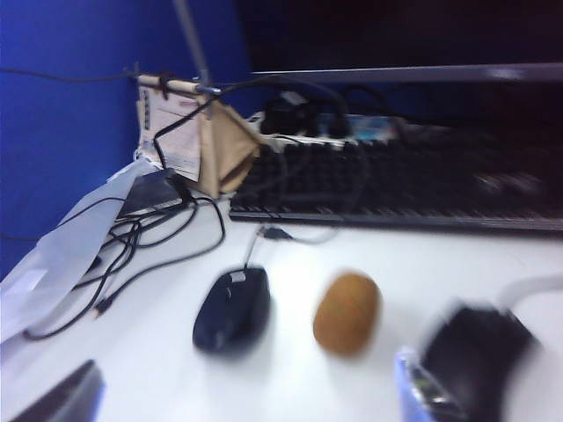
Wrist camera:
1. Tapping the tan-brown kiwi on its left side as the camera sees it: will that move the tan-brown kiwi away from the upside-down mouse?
yes
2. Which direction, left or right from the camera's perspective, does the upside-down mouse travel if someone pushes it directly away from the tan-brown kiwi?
left
